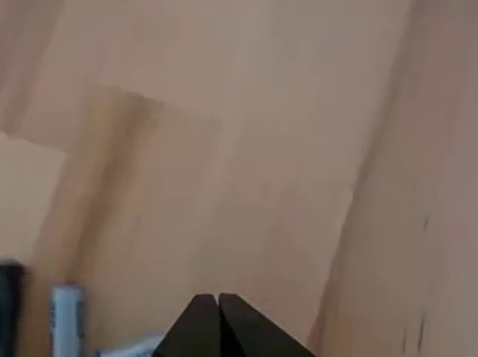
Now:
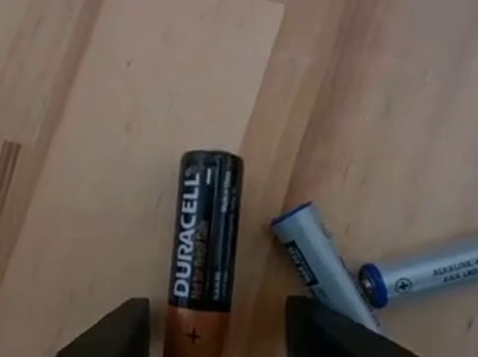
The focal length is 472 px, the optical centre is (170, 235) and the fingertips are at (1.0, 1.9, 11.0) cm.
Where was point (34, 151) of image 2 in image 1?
out of view
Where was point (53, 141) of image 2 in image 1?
out of view
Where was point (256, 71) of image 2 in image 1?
[45, 199]
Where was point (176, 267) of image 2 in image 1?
out of view
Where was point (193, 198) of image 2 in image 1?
out of view
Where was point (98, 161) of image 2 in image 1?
out of view
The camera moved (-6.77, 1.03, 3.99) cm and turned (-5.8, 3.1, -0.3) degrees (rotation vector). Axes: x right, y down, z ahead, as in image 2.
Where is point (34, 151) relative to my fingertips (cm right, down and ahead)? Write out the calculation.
In image 1: out of view, so can't triangulate
Depth ~ 10.9 cm
Right of the camera = (x - centre x) * depth / focal length = (34 - 170) * 10.9 / 472 = -3.1 cm
Down from the camera = (y - centre y) * depth / focal length = (151 - 235) * 10.9 / 472 = -1.9 cm
From the fingertips = (right, down, depth) - fingertips = (-3.1, -1.9, 10.9) - (1.0, 1.9, 11.0) = (-4.1, -3.8, -0.1) cm
Would closing now pinch that exact spot? no
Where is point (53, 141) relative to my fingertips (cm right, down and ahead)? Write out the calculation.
In image 1: out of view, so can't triangulate
Depth ~ 10.9 cm
Right of the camera = (x - centre x) * depth / focal length = (53 - 170) * 10.9 / 472 = -2.7 cm
Down from the camera = (y - centre y) * depth / focal length = (141 - 235) * 10.9 / 472 = -2.2 cm
From the fingertips = (right, down, depth) - fingertips = (-2.7, -2.2, 10.9) - (1.0, 1.9, 11.0) = (-3.7, -4.1, -0.1) cm
Would closing now pinch that exact spot? no
